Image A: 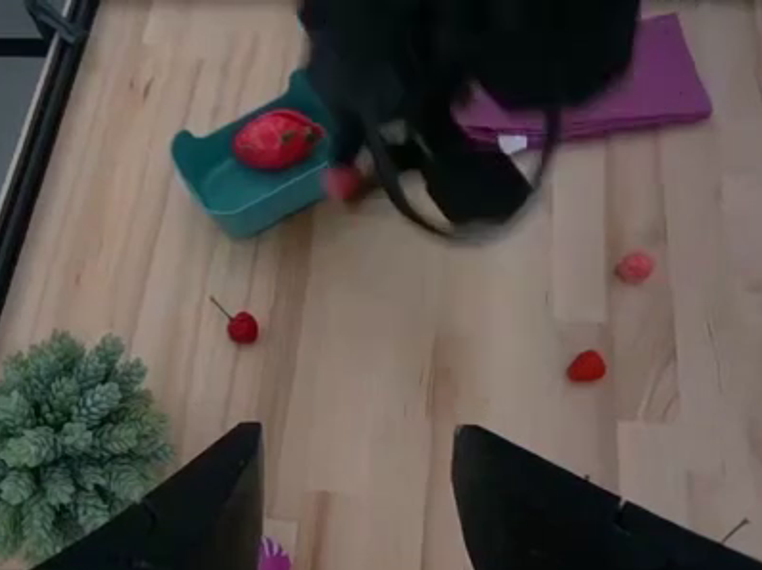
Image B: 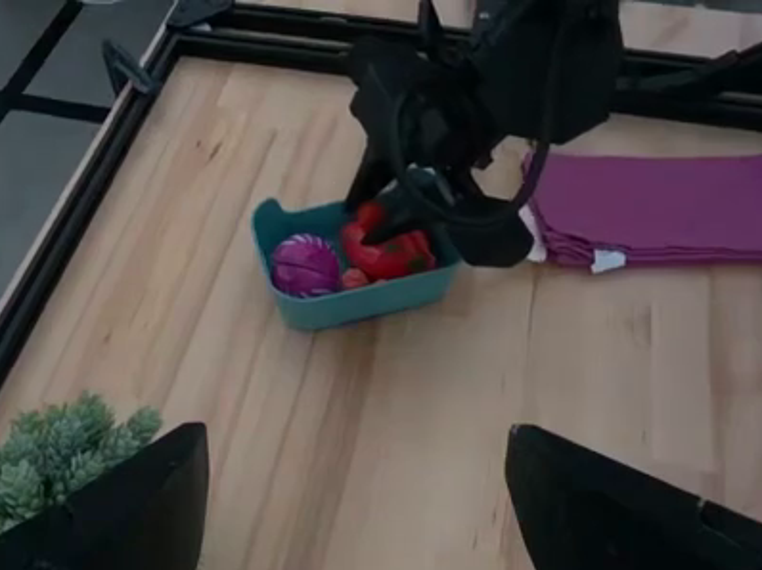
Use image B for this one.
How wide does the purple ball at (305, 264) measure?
It's about 5.2cm across.

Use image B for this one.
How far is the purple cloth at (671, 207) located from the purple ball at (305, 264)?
They're about 32.1cm apart.

